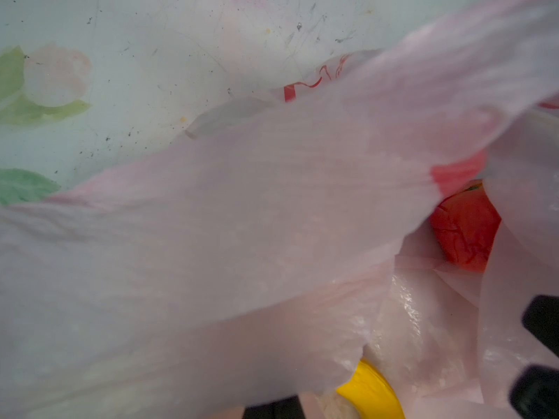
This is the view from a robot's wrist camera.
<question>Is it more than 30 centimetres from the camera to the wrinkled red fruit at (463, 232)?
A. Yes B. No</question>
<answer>B</answer>
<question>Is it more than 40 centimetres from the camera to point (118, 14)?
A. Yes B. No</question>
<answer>B</answer>
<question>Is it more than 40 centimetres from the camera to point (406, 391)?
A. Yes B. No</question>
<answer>B</answer>
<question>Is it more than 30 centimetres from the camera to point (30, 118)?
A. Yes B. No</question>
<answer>B</answer>
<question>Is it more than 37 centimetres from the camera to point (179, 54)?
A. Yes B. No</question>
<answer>B</answer>
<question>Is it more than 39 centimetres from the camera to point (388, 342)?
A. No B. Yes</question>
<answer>A</answer>
